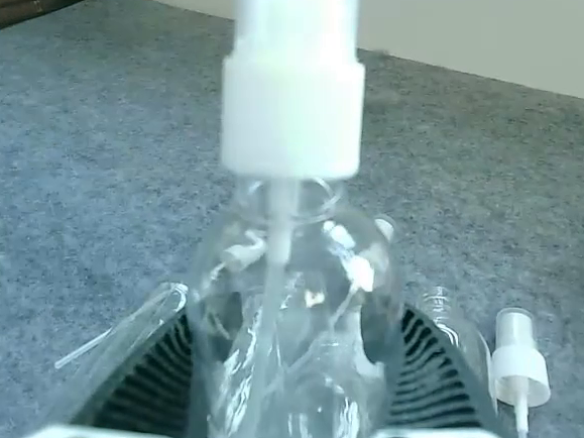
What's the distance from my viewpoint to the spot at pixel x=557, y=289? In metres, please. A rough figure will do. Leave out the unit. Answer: 0.24
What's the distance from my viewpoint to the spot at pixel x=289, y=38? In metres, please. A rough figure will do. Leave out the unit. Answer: 0.07
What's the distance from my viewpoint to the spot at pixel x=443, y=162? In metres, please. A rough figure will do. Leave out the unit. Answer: 0.33
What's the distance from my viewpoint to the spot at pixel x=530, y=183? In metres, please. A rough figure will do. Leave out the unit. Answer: 0.31
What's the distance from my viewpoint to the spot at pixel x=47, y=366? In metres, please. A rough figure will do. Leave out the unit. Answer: 0.22
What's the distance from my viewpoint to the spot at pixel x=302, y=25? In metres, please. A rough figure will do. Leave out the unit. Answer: 0.07
